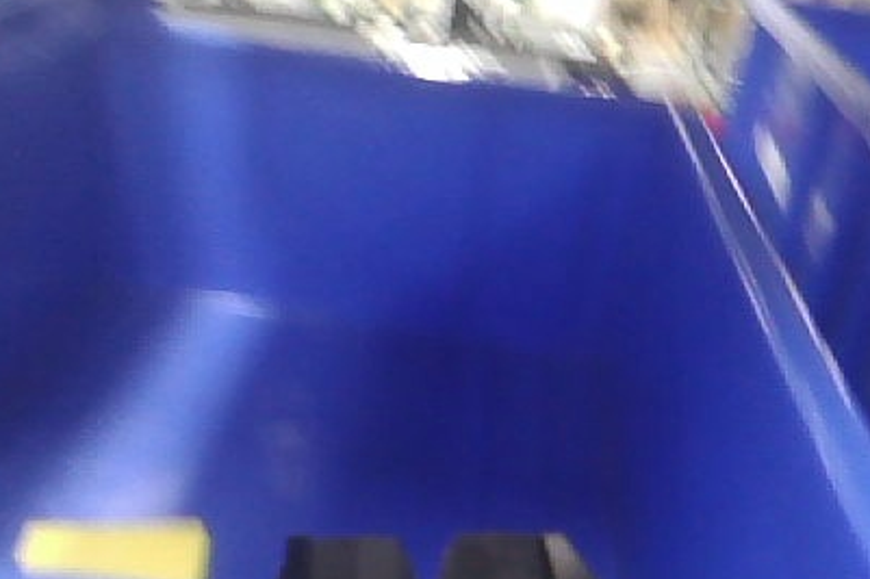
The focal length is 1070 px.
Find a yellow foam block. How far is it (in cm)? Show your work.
Location: (139, 554)
Edge pixels: (16, 556), (209, 556)
Span in pixels = 209 − 16 = 193 px
Physical span ≈ 6.3 cm
Depth = focal length × physical span ÷ span in pixels = 1070 × 6.3 ÷ 193 = 34.9 cm
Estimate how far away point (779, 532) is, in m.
0.306
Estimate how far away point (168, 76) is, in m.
0.612
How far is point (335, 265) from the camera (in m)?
0.649
